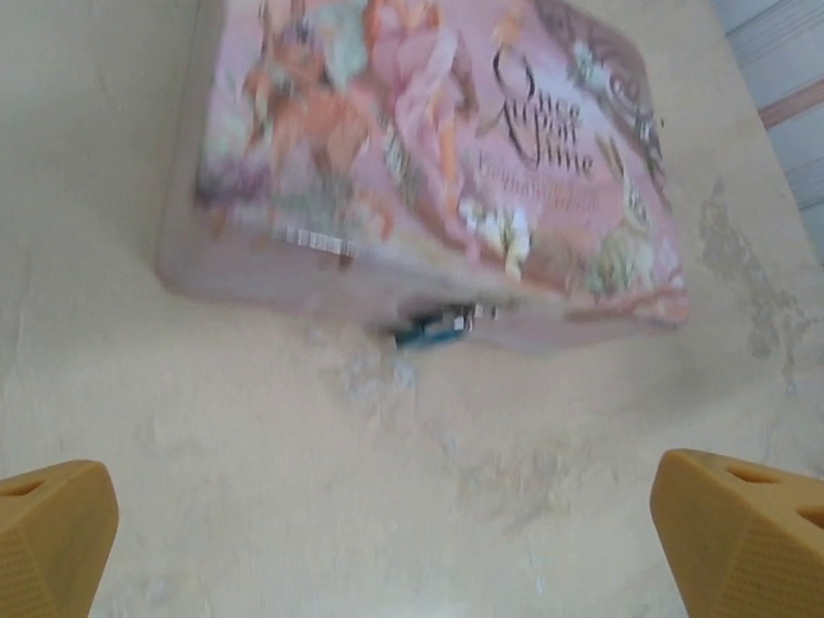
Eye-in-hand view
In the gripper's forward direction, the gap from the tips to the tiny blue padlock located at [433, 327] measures 0.14 meters.
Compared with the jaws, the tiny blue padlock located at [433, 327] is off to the right.
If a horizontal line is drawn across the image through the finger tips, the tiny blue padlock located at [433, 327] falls above it.
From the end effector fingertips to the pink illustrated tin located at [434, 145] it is 0.15 meters.
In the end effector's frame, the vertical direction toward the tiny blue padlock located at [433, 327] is down.
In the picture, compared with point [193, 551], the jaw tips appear higher.
